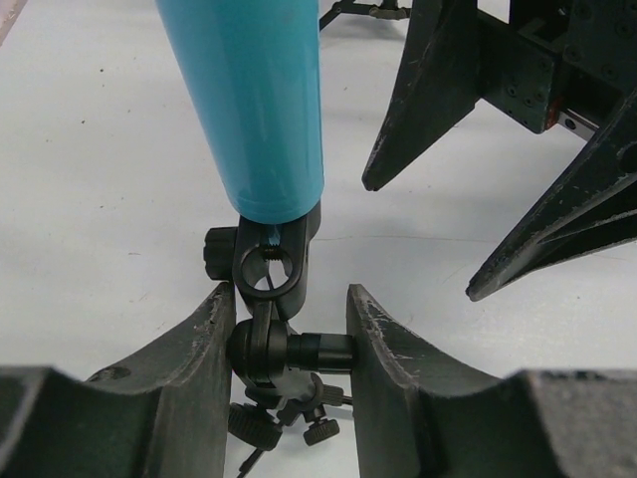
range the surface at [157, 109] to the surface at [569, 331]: 391 millimeters
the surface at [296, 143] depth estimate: 111 millimeters
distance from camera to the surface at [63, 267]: 341 millimeters
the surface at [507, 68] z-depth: 197 millimeters
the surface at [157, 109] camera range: 403 millimeters
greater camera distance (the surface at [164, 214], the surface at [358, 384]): the surface at [164, 214]
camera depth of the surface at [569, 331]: 300 millimeters
